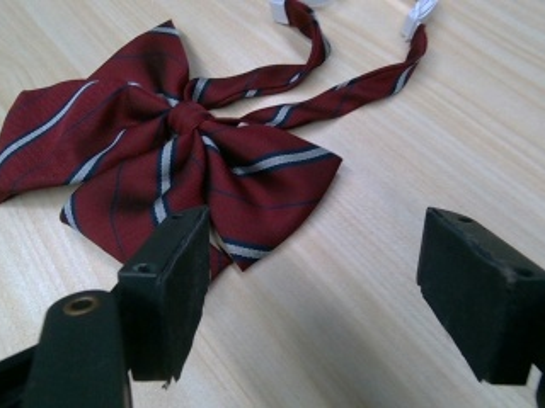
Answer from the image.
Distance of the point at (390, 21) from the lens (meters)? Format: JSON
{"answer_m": 0.186}
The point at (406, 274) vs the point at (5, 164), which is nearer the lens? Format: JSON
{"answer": "point at (406, 274)"}
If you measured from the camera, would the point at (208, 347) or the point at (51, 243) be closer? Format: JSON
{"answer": "point at (208, 347)"}
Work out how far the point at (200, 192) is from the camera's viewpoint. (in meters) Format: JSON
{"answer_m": 0.145}
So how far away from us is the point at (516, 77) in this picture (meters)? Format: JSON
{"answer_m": 0.167}
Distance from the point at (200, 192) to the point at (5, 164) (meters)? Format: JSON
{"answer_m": 0.088}
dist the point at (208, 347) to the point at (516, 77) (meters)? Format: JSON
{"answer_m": 0.177}
